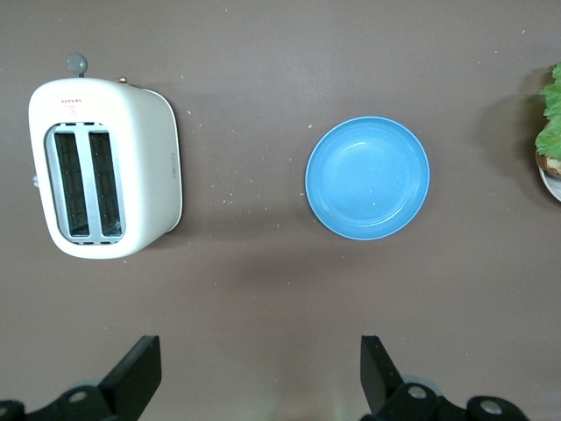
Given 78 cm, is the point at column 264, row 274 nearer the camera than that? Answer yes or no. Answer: Yes
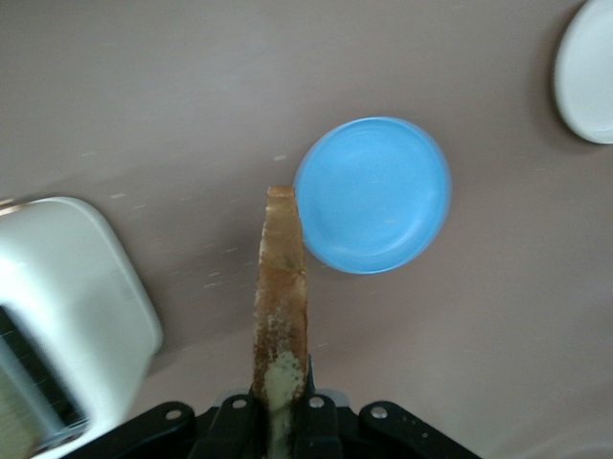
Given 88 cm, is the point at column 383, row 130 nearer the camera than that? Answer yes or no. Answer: Yes
